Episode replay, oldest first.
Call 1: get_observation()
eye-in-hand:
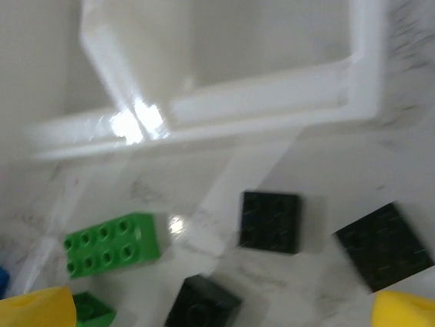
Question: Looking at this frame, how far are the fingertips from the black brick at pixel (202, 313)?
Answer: 7.8 cm

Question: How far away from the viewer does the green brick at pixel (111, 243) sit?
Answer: 19.3 cm

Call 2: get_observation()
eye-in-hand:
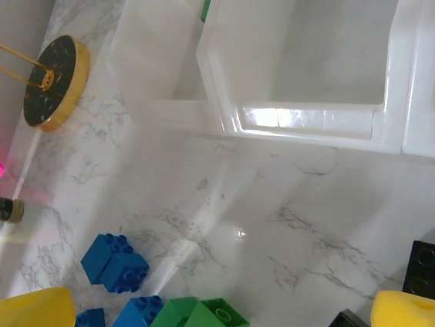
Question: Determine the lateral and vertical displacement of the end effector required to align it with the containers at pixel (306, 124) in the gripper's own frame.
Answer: Right 5.3 cm / up 2.8 cm

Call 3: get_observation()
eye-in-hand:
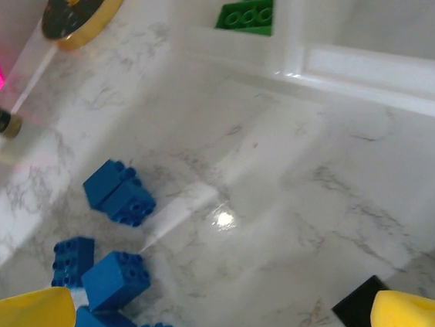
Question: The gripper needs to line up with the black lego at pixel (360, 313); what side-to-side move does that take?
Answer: Right 7.5 cm

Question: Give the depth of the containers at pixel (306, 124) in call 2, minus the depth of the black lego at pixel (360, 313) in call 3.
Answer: 3.2 cm

